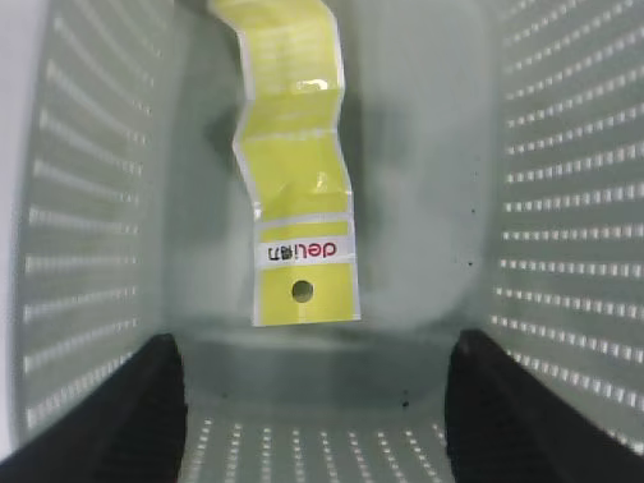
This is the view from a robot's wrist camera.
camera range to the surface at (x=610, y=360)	0.17 m
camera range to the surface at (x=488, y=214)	0.23 m
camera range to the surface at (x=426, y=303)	0.23 m
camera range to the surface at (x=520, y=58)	0.22 m
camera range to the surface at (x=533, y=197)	0.21 m
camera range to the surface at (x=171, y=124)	0.22 m
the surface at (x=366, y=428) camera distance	0.22 m
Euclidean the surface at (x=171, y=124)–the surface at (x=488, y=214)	0.12 m
